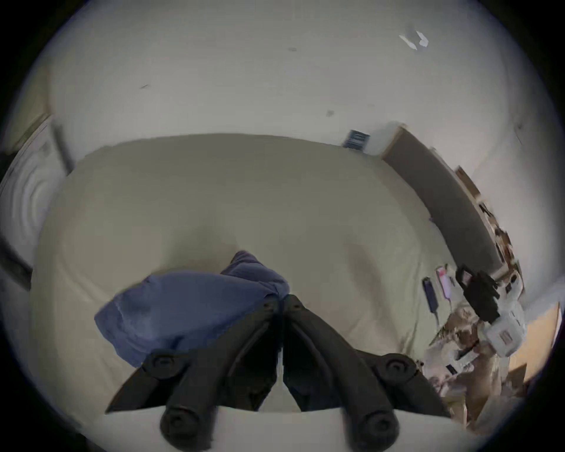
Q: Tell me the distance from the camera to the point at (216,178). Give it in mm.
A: Around 506 mm
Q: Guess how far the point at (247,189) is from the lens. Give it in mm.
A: Around 509 mm
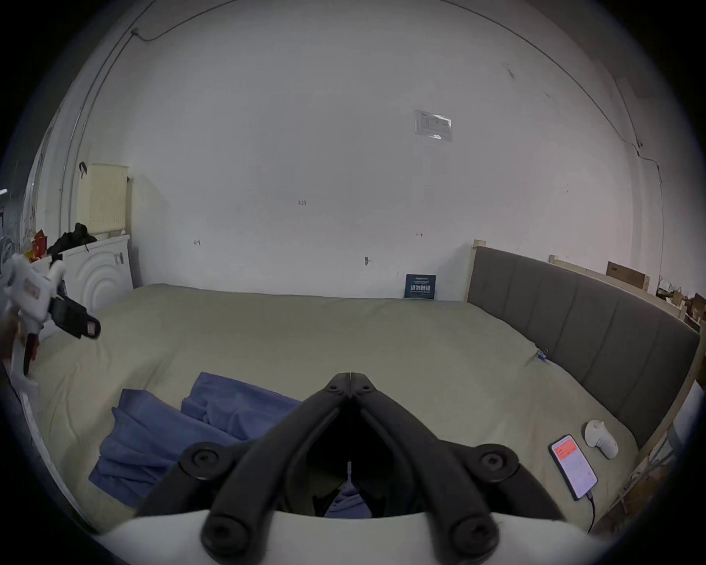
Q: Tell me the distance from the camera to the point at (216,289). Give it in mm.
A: Around 1067 mm
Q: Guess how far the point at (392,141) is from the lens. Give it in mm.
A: Around 914 mm
